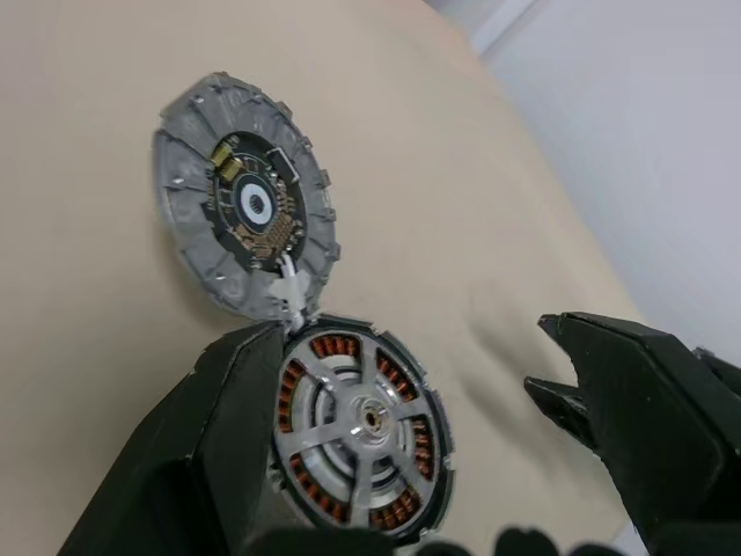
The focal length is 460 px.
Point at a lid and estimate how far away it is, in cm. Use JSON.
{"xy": [240, 182], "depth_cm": 15.7}
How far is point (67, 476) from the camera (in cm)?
12.0
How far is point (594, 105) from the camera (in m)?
0.85
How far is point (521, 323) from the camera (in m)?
0.35
